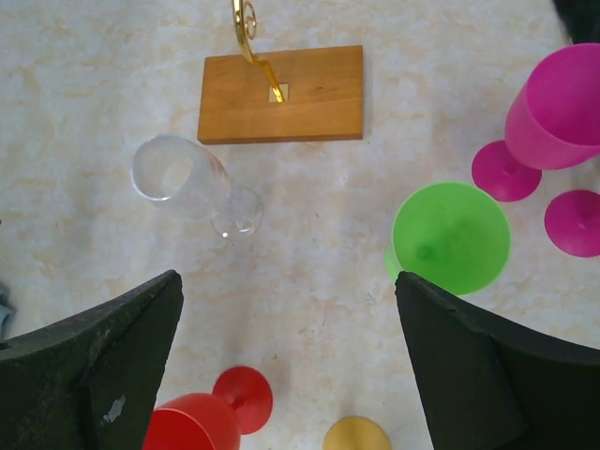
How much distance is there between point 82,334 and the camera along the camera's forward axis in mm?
82

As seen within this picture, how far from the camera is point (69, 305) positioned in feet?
1.601

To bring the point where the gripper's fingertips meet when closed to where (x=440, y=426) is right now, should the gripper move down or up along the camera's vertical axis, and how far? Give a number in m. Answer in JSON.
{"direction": "down", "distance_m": 0.038}

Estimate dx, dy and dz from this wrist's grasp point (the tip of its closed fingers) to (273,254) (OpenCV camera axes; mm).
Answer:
(-29, 12, 303)

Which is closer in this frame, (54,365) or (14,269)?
(54,365)

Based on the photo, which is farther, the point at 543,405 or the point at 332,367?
the point at 332,367

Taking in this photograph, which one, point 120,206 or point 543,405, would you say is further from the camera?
point 120,206

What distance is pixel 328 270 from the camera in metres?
0.437

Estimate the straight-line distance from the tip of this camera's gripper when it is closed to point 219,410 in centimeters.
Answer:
20.4

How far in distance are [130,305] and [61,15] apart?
2.250 feet

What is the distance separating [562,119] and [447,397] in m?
0.339

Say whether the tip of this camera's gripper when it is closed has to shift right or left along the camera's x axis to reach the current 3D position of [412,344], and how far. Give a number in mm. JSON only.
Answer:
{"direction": "right", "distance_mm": 44}

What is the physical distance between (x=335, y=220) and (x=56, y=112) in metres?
0.455

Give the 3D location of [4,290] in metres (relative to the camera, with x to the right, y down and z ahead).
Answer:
(-0.414, 0.087, 0.509)

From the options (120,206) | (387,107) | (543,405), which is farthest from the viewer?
(120,206)

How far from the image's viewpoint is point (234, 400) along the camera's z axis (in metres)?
0.423

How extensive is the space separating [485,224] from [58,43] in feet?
2.184

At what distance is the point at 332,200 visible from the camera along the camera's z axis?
0.451 metres

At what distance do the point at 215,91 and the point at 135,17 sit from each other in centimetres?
21.1

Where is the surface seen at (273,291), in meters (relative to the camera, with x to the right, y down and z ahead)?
(-0.032, 0.076, 0.444)

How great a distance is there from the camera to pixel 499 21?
457mm

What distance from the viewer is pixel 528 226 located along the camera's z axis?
408mm

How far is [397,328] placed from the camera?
0.412 metres

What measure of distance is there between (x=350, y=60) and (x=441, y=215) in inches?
10.66

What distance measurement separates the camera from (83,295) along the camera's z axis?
19.16 inches

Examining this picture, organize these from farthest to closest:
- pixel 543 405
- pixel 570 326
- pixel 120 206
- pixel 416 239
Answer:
pixel 120 206, pixel 570 326, pixel 416 239, pixel 543 405

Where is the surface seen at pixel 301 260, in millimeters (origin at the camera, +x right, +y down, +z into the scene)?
(2, 39, 445)
